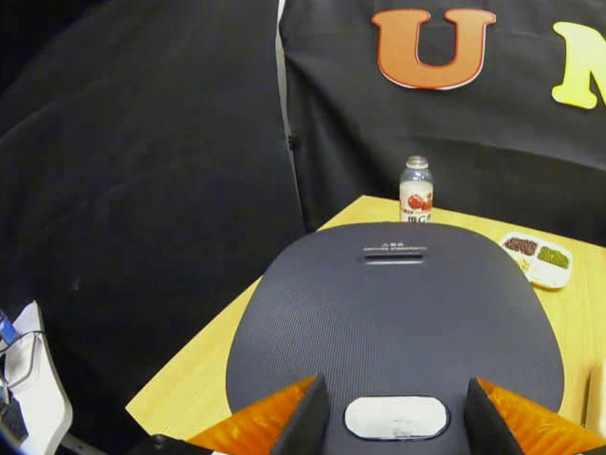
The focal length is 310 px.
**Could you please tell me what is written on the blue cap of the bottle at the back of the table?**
The bottle's cap isn't blue; it looks whitish, and no writing can be made out on it.

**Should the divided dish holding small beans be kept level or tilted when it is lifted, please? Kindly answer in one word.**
Level

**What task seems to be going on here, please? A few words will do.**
Possibly reaching for the dark appliance

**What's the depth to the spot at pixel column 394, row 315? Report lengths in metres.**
Roughly 0.180 m.

